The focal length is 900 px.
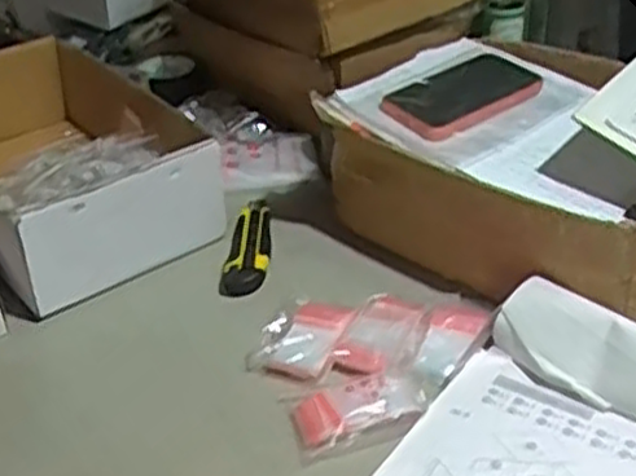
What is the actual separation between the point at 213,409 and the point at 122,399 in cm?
6.7

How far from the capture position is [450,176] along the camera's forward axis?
724 mm

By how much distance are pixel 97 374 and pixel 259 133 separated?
377 millimetres

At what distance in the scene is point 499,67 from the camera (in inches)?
33.49

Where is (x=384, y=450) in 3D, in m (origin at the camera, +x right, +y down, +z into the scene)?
(0.045, 0.147, 0.617)

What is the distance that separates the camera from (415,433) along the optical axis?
628mm

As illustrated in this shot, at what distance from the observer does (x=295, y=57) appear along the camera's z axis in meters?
0.907

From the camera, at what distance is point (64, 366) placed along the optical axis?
672 millimetres

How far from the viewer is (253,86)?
38.19 inches

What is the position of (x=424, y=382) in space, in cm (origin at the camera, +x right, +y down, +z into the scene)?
(8.0, 10.9, 67.8)

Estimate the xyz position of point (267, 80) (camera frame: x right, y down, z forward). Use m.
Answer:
(-0.053, -0.166, 0.946)

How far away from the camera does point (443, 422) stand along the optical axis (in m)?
0.636

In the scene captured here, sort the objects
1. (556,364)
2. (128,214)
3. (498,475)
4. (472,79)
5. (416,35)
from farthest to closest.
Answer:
(416,35) > (472,79) > (128,214) > (556,364) > (498,475)

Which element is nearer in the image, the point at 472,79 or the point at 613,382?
the point at 613,382

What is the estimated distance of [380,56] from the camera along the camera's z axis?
93.0cm

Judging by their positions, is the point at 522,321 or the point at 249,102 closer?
the point at 522,321

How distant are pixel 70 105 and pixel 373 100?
0.359 m

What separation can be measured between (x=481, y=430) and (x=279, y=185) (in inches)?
14.04

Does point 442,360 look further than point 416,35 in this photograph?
No

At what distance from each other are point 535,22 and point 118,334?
60.6 centimetres

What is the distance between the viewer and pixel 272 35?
905mm

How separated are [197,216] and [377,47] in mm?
282

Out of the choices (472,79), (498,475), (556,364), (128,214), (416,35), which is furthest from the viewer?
(416,35)
